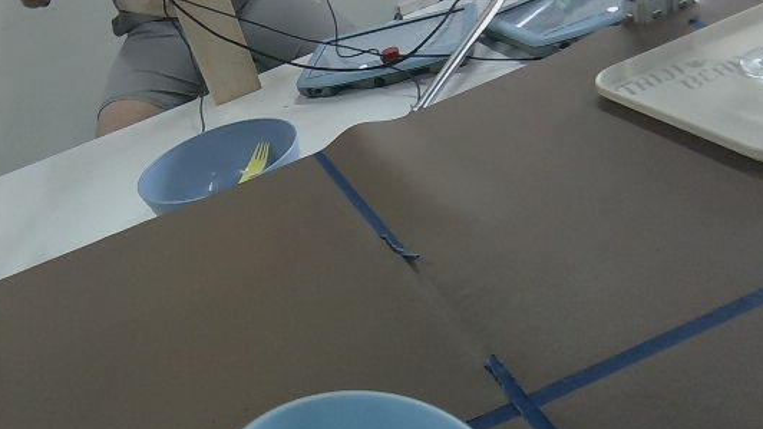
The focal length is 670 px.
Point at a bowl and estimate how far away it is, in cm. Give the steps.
Position in the image: (204, 165)
Opposite edges: (138, 191), (294, 130)
Apparent span = sqrt((294 - 138)^2 + (191 - 130)^2) = 168 px
True span: about 19.5 cm
Distance from the camera = focal length * true span / apparent span = 670 * 19.5 / 168 = 77.8 cm
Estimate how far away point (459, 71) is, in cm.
101.4
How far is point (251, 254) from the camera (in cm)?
56.0
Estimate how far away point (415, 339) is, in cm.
41.8
